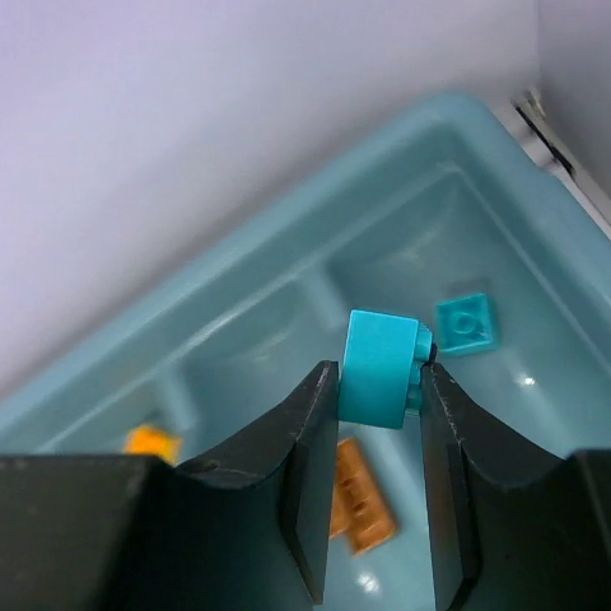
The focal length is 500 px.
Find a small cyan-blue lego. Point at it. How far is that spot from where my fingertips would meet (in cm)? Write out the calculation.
Where the fingertips would meet: at (378, 373), depth ~ 14.9 cm
Small cyan-blue lego: at (466, 325), depth ~ 29.9 cm
Ahead = object depth - fingertip depth = 29.9 - 14.9 = 15.0 cm
Right of the fingertips ~ 5.2 cm
Down from the fingertips ~ -0.8 cm
Total distance = sqrt(ahead**2 + right**2 + down**2) = sqrt(15.0**2 + 5.2**2 + (-0.8)**2) = 15.9 cm
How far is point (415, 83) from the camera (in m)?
0.29
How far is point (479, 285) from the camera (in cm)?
30.9
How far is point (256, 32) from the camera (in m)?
0.22
